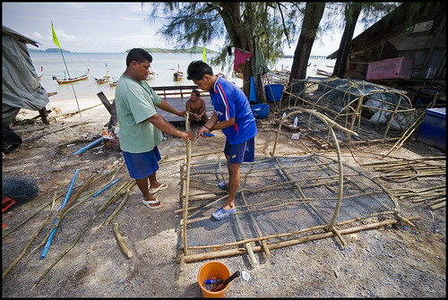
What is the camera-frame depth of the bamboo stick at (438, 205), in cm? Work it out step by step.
Edge pixels: (430, 209), (446, 203)
Physical size across the line of sight ≈ 27.1 cm
Apparent size = √((446 - 430)² + (209 - 203)²) = 17 px
Focal length ≈ 200 px
Depth = focal length · physical size / apparent size = 200 · 27.1 / 17 = 318.8 cm
